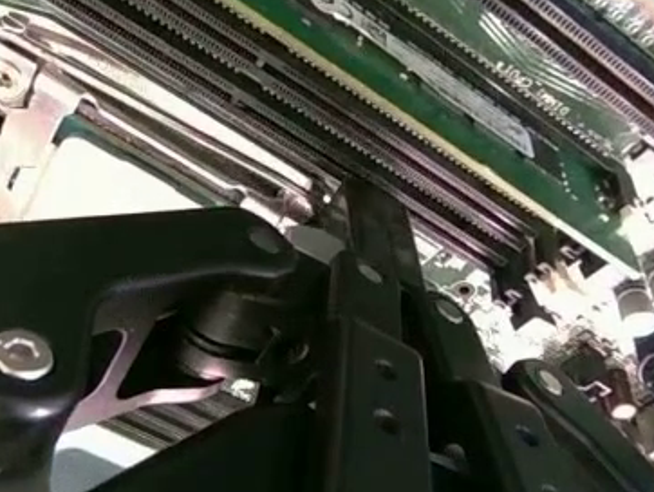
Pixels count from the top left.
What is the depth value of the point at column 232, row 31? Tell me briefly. The point at column 232, row 31 lies at roughly 13.6 cm from the camera.
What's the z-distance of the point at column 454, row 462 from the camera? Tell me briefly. Measured from the camera, the point at column 454, row 462 is 9.1 cm away.
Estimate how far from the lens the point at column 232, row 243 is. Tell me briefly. The point at column 232, row 243 sits 10.7 cm from the camera.
